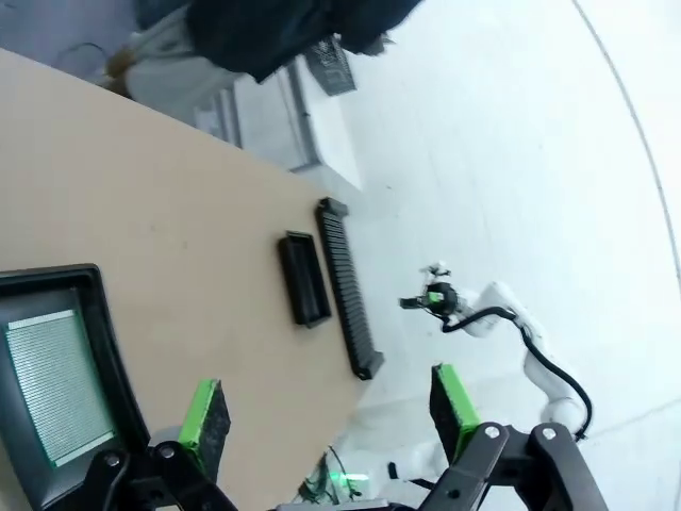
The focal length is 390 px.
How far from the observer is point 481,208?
200.9 centimetres

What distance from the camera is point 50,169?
27.8 cm

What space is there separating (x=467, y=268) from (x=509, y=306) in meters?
1.043

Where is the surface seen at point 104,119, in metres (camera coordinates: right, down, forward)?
(-0.263, -0.158, 0.355)

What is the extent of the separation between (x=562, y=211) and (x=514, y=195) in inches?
11.45

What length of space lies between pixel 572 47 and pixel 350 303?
2.170m

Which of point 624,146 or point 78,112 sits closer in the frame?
point 78,112

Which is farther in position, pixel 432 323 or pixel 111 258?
pixel 432 323

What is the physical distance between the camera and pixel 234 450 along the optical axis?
1.436 ft

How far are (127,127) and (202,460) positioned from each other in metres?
0.419

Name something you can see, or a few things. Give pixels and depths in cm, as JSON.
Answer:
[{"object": "BCB", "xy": [54, 384], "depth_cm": 23.9}]

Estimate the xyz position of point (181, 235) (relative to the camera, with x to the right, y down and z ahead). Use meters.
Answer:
(-0.199, -0.032, 0.457)

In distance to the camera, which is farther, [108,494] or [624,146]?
[624,146]

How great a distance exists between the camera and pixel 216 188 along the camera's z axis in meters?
0.561

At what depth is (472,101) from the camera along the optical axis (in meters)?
2.014

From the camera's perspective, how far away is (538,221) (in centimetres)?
191.0

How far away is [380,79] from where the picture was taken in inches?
85.62

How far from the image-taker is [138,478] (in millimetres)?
84
